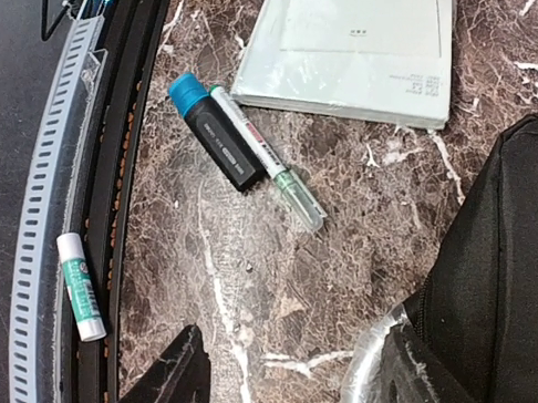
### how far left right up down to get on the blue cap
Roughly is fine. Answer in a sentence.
Pointing the fingers straight at the blue cap calls for a shift of 8 cm to the left and 1 cm up.

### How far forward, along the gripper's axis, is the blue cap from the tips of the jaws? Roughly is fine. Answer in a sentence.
Depth-wise, along the approach, the blue cap lies in front of the fingers by 20 cm.

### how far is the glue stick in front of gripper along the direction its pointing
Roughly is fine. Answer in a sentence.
The gripper's remaining advance to be level with the glue stick is 11 cm.

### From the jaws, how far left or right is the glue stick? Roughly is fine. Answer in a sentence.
The sideways correction needed to align the end effector with the glue stick is 16 cm to the left.

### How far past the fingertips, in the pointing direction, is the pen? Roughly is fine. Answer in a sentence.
Ignoring sideways offset, the pen is ahead of the fingertips along the tool axis by 16 cm.

